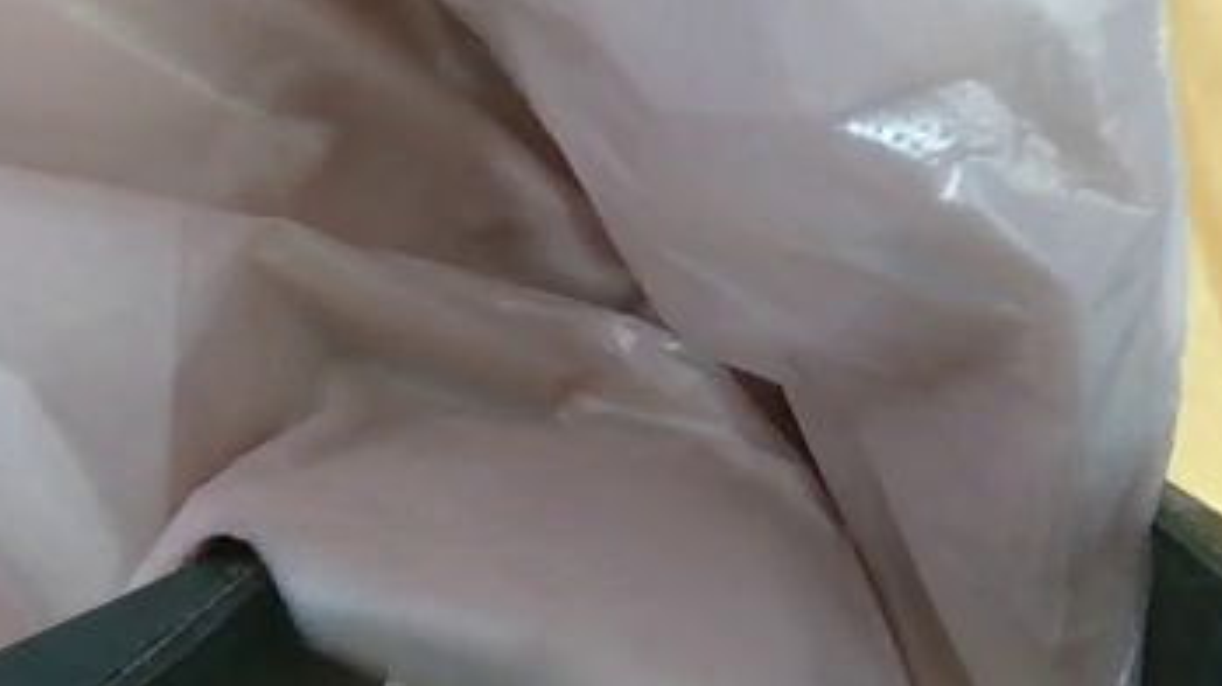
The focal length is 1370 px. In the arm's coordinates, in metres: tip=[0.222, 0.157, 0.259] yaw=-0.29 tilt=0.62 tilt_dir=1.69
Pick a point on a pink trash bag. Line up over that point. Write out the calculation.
Pink trash bag: pixel (288, 5)
Going straight down, the gripper lands at: (740, 507)
Error right in the picture ≈ -0.048 m
Error up in the picture ≈ 0.052 m
Picture right, in the arm's axes = (cos(yaw), sin(yaw)) = (cos(-0.29), sin(-0.29)) = (0.958, -0.286)
Picture up, in the arm's axes = (-sin(yaw), cos(yaw)) = (0.286, 0.958)
Move = error right × picture right + error up × picture up = -0.048 × (0.958, -0.286) + 0.052 × (0.286, 0.958) = (-0.031, 0.064) m
Target = tip + move = (0.222, 0.157) + (-0.031, 0.064) = (0.191, 0.221) m
Length of the move = √((-0.031)² + 0.064²) = 0.071 m
Lined up to begin with (within 0.02 m)? 0.071 ≥ 0.02, so no
